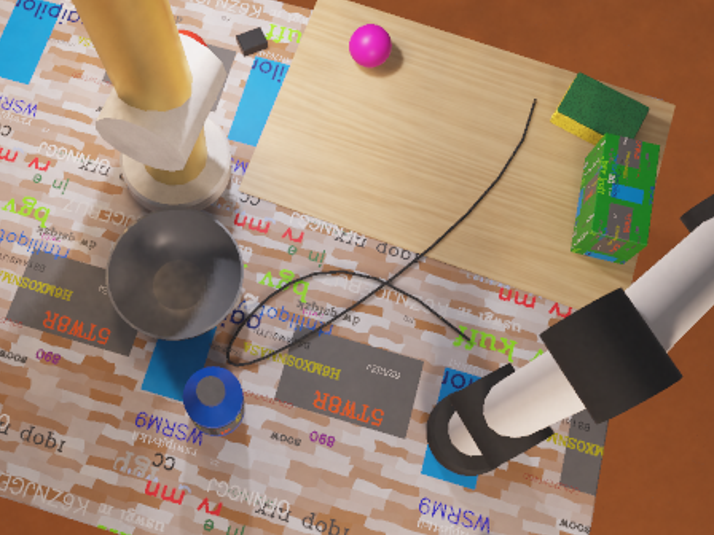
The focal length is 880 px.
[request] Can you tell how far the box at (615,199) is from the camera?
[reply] The camera depth at the box at (615,199) is 1081 mm.
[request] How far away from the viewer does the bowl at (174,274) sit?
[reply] Looking through the camera, the bowl at (174,274) is about 1078 mm away.
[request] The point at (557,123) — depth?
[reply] The z-distance from the camera to the point at (557,123) is 1183 mm.
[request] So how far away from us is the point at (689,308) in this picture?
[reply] The point at (689,308) is at a depth of 738 mm.
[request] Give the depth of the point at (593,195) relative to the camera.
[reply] The point at (593,195) sits 1094 mm from the camera.
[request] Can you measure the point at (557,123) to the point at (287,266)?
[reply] Between the point at (557,123) and the point at (287,266), the distance is 405 mm.
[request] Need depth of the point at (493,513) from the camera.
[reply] The distance between the lens and the point at (493,513) is 1037 mm.
